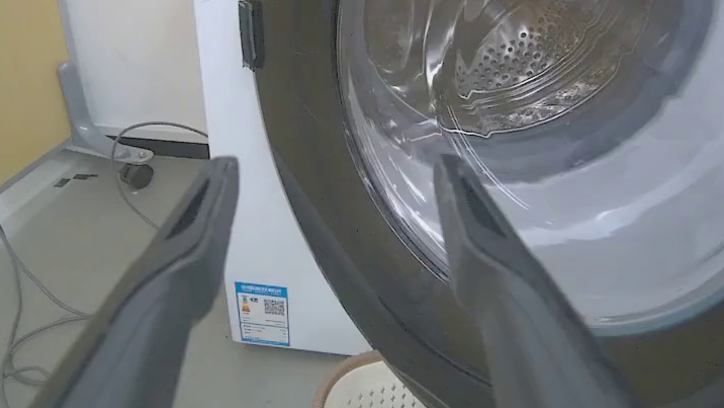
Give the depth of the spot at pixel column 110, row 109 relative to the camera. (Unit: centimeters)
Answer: 113cm
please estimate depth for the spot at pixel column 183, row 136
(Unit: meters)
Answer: 1.13m
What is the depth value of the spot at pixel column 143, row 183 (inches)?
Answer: 42in
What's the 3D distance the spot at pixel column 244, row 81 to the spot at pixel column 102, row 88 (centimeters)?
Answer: 80cm
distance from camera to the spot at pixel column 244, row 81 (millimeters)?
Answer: 476mm
